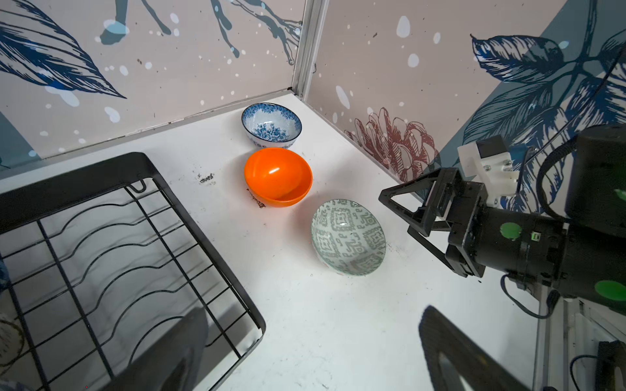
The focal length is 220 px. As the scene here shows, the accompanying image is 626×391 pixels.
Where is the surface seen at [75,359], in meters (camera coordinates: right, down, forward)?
(-0.237, 0.159, 0.220)

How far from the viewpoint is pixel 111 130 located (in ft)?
1.331

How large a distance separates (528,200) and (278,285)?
0.491 meters

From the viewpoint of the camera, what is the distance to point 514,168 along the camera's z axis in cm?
41.3

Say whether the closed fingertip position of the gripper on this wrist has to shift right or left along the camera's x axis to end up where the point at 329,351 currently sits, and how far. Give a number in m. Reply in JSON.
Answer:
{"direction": "right", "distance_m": 0.023}

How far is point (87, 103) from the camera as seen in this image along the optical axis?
362 millimetres

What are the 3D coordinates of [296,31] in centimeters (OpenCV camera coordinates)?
(-4.0, -38.4, 56.6)

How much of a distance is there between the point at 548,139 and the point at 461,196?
29.9 centimetres

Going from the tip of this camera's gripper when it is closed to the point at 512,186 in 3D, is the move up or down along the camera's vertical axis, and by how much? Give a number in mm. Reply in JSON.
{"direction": "up", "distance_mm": 55}

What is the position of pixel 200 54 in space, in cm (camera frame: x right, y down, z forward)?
(-22.3, -25.7, 44.3)

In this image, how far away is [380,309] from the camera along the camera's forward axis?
33.2 centimetres

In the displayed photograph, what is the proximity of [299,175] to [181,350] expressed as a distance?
0.332 metres

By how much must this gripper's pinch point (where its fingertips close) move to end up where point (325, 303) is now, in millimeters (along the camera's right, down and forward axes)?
(20, 102, 222)

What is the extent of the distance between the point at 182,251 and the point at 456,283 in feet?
1.496

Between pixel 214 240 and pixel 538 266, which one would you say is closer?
pixel 538 266

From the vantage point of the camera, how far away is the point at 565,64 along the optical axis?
31.9 centimetres

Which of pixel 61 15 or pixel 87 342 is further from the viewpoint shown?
pixel 61 15

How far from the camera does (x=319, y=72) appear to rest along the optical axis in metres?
0.626

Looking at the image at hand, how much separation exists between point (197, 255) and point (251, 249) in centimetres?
7.4

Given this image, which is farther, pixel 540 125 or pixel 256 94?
pixel 256 94

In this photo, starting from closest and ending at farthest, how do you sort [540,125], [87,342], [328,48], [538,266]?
[538,266] → [87,342] → [540,125] → [328,48]

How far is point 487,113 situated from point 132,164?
1.944 feet

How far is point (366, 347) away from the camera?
0.975 feet

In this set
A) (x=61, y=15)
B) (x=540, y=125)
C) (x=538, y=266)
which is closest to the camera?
(x=538, y=266)

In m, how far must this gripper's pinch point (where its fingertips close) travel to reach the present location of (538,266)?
0.209

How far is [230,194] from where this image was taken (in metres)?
0.385

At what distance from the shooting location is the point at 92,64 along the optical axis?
34.0cm
